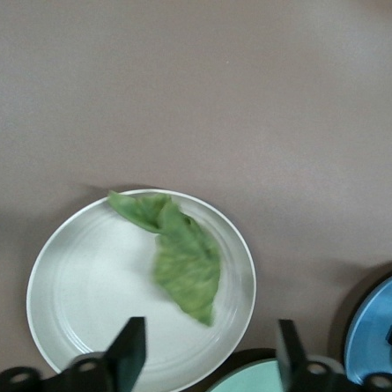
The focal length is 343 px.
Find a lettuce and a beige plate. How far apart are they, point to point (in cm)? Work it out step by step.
Lettuce: pixel (181, 260), depth ≈ 29.9 cm
Beige plate: pixel (81, 300), depth ≈ 30.1 cm
Gap across the image ≈ 9.7 cm
Depth gap = 30.1 - 29.9 = 0.2 cm
Straight-line distance = √(gap across the image² + depth gap²) = √(9.7² + 0.2²) = 9.7 cm
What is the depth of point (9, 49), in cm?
26.2
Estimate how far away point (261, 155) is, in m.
0.338
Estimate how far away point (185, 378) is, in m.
0.329
